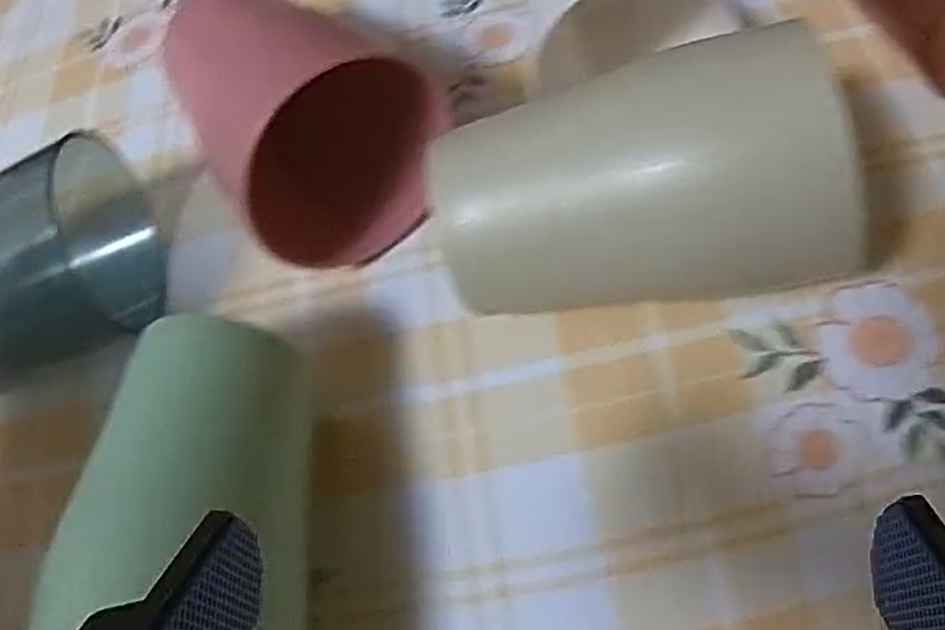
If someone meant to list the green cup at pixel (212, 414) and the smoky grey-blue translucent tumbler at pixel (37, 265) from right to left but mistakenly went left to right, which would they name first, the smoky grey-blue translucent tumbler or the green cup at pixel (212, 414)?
The smoky grey-blue translucent tumbler

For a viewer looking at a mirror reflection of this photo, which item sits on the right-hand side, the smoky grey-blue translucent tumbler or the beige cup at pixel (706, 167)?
The smoky grey-blue translucent tumbler

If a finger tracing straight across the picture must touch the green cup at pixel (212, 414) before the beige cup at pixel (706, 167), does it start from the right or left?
Left

